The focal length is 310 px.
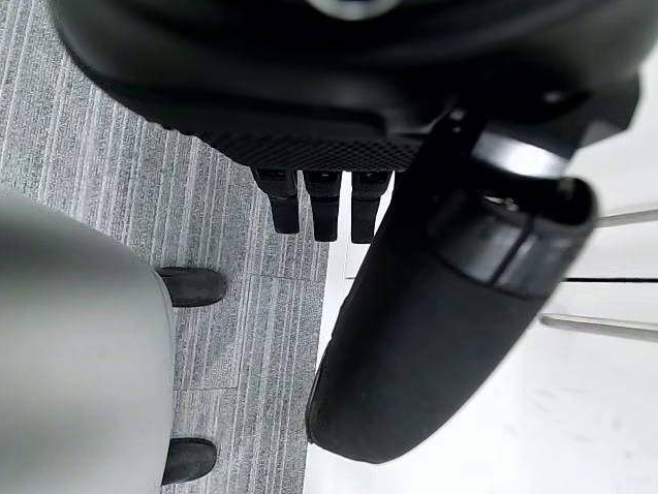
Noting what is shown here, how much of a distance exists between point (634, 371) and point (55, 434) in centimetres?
29.9

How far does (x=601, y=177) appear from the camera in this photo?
19.0 centimetres

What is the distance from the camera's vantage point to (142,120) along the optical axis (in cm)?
55.4

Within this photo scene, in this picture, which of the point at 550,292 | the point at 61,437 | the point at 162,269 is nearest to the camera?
the point at 550,292

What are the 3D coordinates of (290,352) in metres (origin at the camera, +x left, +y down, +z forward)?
(0.075, 0.211, 0.605)

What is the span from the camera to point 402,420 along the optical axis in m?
0.052

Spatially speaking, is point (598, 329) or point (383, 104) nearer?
point (383, 104)

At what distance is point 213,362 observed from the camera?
55.6 cm

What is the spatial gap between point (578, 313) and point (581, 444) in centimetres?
8.2

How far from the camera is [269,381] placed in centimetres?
58.6

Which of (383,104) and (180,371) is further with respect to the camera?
(180,371)

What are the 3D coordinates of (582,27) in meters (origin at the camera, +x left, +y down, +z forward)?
(-0.032, -0.027, 0.037)

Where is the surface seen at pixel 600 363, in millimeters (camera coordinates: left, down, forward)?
(-166, 71, 176)

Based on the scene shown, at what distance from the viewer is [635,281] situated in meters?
0.165

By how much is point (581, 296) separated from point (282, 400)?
545mm

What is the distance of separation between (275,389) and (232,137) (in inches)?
23.75

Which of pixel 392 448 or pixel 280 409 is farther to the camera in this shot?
pixel 280 409

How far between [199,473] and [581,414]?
0.590 meters

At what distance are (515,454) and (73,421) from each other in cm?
27.9

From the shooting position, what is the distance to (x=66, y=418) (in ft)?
0.478

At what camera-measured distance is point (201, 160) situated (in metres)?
0.581

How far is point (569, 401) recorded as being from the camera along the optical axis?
0.615 ft

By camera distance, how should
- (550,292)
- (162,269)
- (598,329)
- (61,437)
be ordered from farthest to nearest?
1. (162,269)
2. (598,329)
3. (61,437)
4. (550,292)
